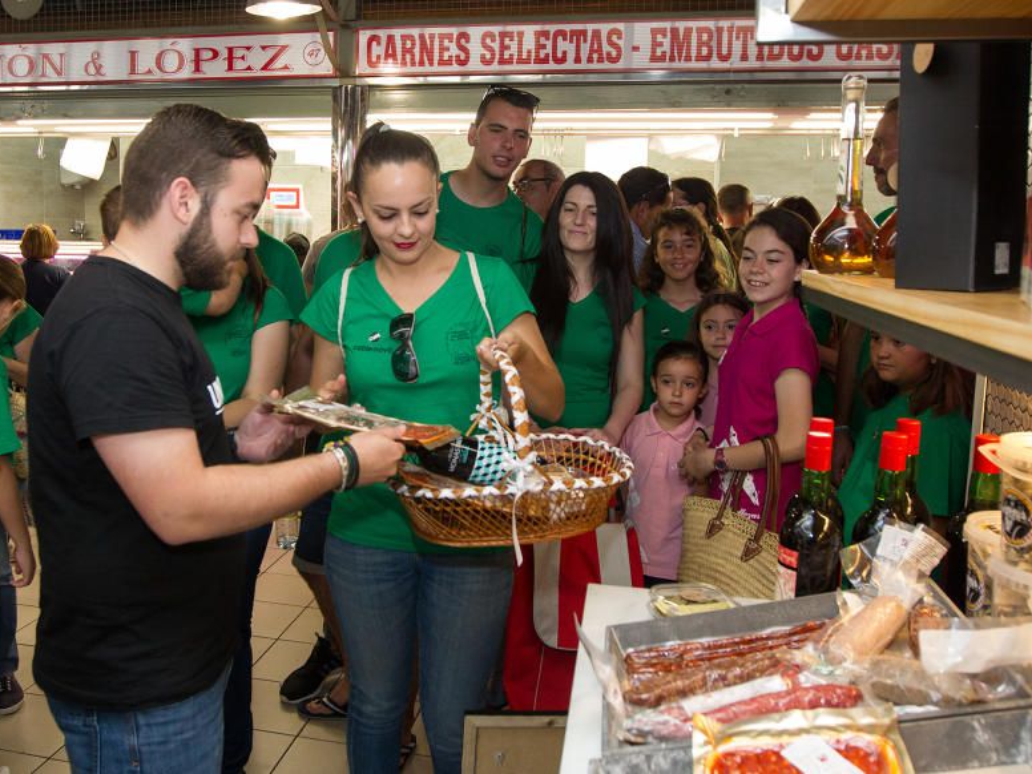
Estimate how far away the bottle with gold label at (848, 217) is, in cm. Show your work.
Endpoints: (861, 75), (837, 273)
True size ≈ 33.9 cm
Apparent size = √((861 - 837)² + (273 - 75)²) = 199 px
Focal length ≈ 1030 px
Depth = focal length · true size / apparent size = 1030 · 33.9 / 199 = 175.5 cm
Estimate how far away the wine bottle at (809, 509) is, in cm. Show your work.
Endpoints: (813, 420), (809, 595)
True size ≈ 31.4 cm
Apparent size = √((813 - 809)² + (595 - 420)²) = 175 px
Depth = focal length · true size / apparent size = 1030 · 31.4 / 175 = 184.8 cm
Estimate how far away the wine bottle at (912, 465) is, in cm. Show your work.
Endpoints: (908, 417), (919, 524)
True size ≈ 18.6 cm
Apparent size = √((919 - 908)² + (524 - 417)²) = 108 px
Depth = focal length · true size / apparent size = 1030 · 18.6 / 108 = 177.4 cm
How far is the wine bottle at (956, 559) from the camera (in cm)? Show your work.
Endpoints: (992, 433), (954, 603)
True size ≈ 30.8 cm
Apparent size = √((992 - 954)² + (603 - 433)²) = 174 px
Depth = focal length · true size / apparent size = 1030 · 30.8 / 174 = 182.3 cm
